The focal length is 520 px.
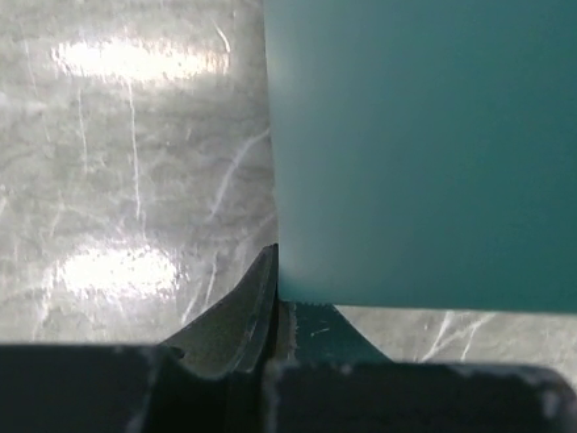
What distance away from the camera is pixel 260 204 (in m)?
0.260

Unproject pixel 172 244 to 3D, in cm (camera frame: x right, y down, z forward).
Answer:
(-5.7, 1.3, 25.8)

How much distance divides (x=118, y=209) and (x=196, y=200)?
0.121ft

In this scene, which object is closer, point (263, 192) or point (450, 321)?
point (263, 192)

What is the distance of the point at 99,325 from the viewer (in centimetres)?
26.1

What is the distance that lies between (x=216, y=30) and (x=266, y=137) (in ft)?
0.180

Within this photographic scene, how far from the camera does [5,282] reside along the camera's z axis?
0.817 ft

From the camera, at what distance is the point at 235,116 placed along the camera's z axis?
248 millimetres

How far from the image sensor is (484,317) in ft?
0.967

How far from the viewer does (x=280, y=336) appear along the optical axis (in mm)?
88

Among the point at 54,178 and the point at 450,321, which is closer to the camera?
the point at 54,178

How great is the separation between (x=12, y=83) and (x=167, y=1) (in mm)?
78

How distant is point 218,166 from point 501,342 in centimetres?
19.4

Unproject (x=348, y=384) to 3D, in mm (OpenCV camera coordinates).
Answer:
(4, 11, 33)

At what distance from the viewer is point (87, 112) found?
0.238 m

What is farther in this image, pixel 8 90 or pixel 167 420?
pixel 8 90

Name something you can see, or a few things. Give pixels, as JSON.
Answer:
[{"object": "raised cover", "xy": [492, 90]}]

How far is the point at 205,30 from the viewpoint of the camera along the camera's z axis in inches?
9.35
